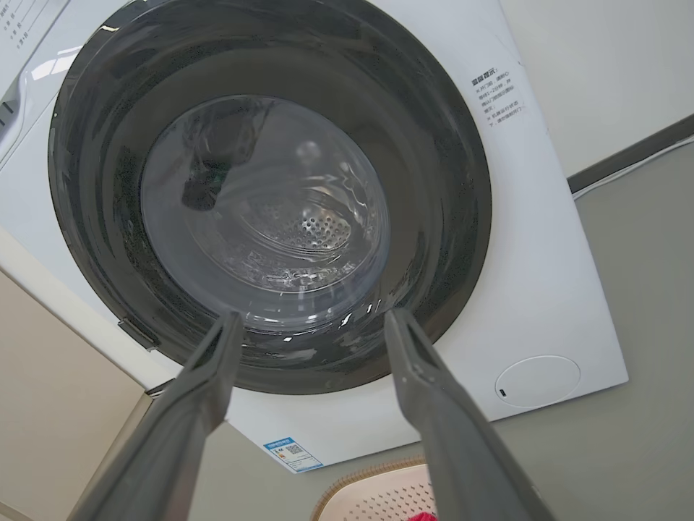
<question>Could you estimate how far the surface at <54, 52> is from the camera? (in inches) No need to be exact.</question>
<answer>approximately 11 in</answer>
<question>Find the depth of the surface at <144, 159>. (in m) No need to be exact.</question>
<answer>approximately 0.36 m</answer>
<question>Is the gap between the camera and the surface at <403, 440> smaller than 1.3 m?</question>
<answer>yes</answer>
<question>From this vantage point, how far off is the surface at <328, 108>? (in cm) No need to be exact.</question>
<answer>approximately 31 cm</answer>
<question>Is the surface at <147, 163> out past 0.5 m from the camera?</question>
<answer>no</answer>
